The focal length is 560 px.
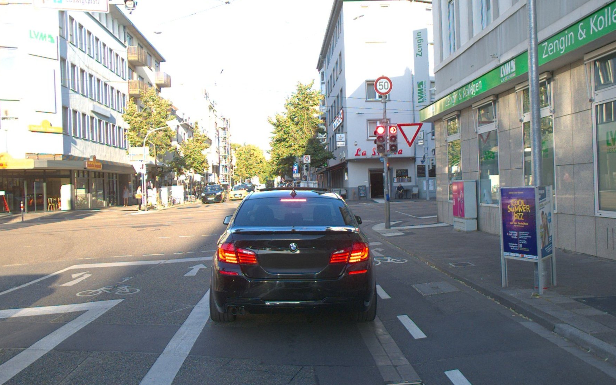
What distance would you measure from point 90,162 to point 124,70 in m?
18.1

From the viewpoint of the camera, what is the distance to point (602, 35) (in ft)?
27.5

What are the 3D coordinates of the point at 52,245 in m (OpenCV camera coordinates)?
(-7.07, 1.39, 15.58)

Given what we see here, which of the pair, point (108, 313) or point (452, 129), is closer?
point (108, 313)

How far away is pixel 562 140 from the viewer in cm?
1058

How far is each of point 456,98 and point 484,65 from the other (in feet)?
3.75

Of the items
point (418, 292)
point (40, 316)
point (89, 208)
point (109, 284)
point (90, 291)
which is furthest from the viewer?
point (89, 208)

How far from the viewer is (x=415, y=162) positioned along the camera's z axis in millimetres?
47089

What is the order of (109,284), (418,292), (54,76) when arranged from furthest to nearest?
1. (54,76)
2. (109,284)
3. (418,292)

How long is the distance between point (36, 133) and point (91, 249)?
24.2 m

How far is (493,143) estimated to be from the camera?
1502cm

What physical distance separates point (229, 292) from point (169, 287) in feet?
11.6

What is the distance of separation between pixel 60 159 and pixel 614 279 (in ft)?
115

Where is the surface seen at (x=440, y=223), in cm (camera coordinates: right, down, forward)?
(422, 95, 1795)

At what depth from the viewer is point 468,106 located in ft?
51.7

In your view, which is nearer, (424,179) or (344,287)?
(344,287)

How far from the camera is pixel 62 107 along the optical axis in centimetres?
3637

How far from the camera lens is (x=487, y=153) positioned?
14.8 metres

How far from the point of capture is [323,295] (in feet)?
18.2

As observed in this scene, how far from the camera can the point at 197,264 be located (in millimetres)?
11152

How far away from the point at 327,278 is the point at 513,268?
176 inches

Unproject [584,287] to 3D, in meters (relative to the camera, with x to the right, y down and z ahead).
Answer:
(3.47, 1.14, 7.07)

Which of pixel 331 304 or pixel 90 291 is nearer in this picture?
pixel 331 304
